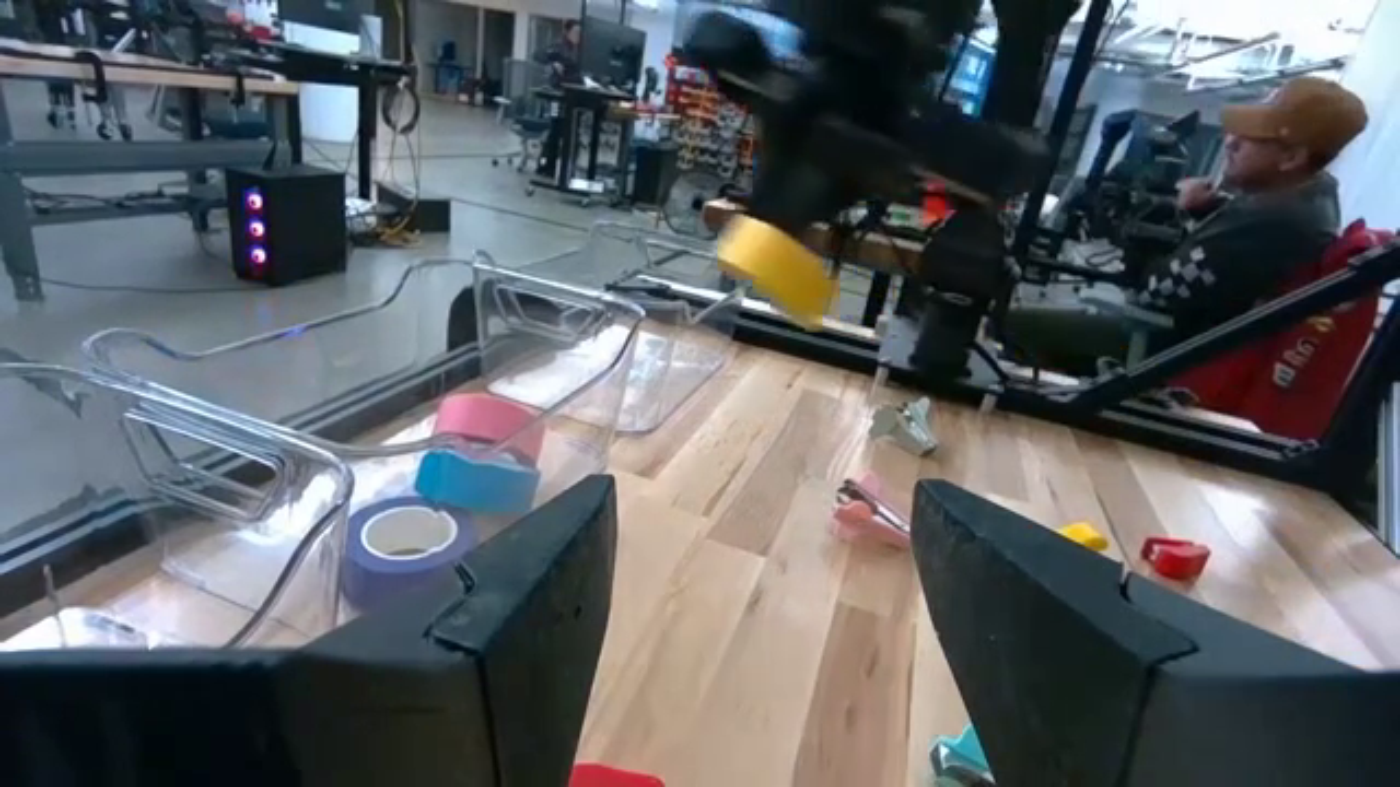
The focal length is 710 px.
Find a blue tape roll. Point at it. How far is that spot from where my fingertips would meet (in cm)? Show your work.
Where the fingertips would meet: pixel (771, 523), depth ≈ 11.0 cm
Blue tape roll: pixel (488, 484), depth ≈ 36.6 cm
Forward = object depth − fingertip depth = 36.6 − 11.0 = 25.6 cm
Right of the fingertips ≈ -12.2 cm
Down from the fingertips ≈ 2.5 cm
Distance = √(forward² + right² + down²) = √(25.6² + (-12.2)² + 2.5²) = 28.5 cm
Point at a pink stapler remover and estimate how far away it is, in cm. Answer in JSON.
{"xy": [867, 521], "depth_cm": 46.0}
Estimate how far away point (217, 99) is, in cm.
353.9
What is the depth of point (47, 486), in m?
0.33
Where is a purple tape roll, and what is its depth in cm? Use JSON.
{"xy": [410, 536], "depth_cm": 33.4}
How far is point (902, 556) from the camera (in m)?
0.44
